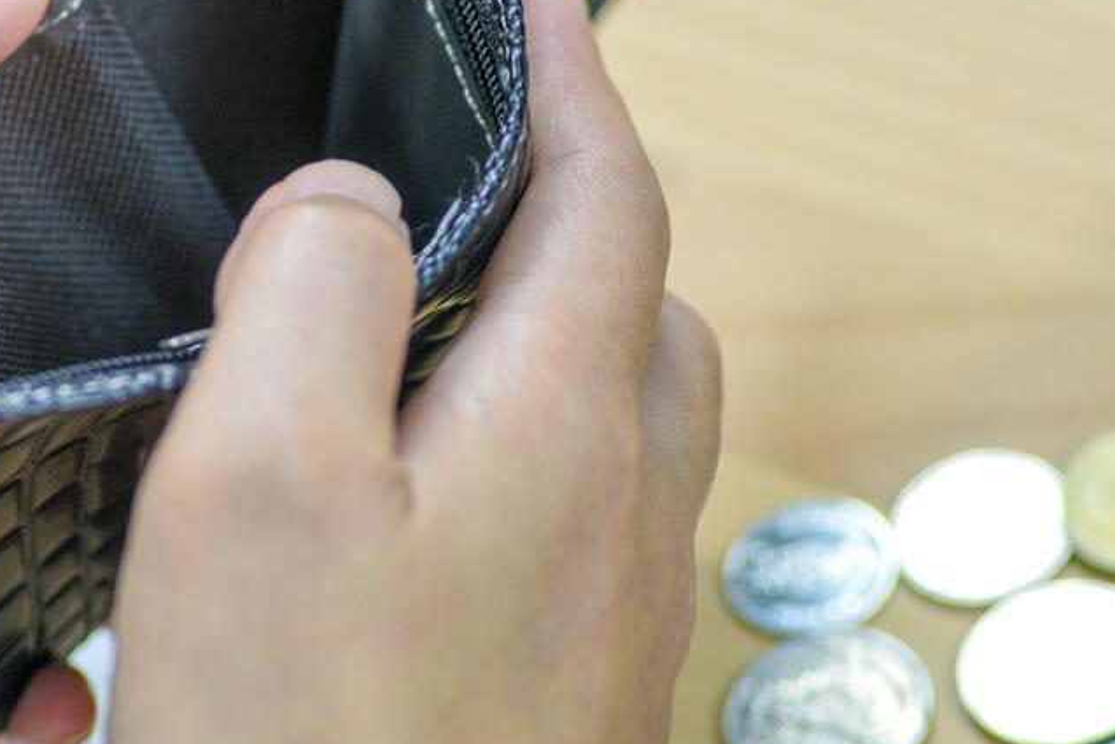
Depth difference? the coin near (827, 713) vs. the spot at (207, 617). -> 6.9 cm
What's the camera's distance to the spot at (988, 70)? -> 30.2 cm
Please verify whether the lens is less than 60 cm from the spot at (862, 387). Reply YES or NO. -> YES
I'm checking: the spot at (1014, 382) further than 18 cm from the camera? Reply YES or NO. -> YES
